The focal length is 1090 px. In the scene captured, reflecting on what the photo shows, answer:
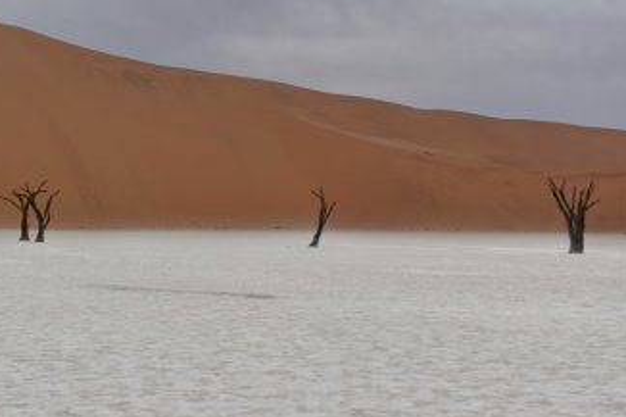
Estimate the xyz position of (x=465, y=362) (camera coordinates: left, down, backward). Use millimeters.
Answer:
(-1420, 1435, -10275)

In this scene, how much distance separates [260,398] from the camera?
8016 millimetres

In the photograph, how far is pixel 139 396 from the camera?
26.2ft

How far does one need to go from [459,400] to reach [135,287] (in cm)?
1288

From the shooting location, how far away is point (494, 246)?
2071 inches

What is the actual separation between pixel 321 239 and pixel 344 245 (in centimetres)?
1319

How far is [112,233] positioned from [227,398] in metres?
64.6

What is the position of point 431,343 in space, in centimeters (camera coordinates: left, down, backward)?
(-126, 144, -1177)

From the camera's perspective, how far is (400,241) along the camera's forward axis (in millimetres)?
61562

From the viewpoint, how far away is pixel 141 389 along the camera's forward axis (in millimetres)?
8349

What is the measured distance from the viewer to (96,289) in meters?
19.5

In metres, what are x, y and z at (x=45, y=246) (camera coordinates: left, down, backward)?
(10.57, 1.52, -42.60)

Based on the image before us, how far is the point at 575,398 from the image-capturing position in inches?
325

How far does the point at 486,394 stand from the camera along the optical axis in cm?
834

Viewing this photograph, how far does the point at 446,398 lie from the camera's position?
26.7 feet
